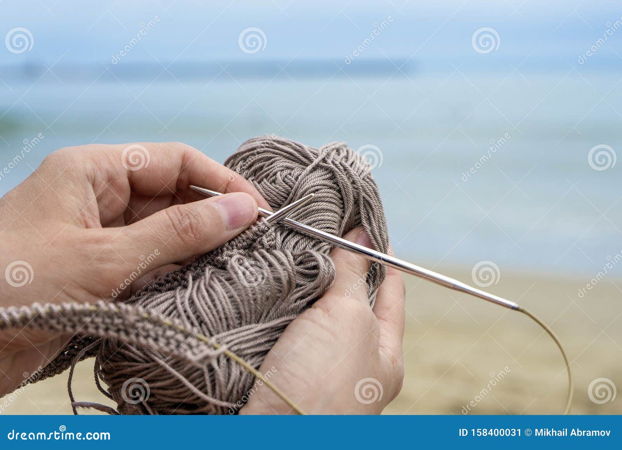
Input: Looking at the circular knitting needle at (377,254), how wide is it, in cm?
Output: It's about 0.4 cm across.
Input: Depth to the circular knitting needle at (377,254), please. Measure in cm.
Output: Approximately 25.3 cm.
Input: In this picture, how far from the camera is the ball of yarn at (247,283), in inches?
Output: The depth is 9.0 in.
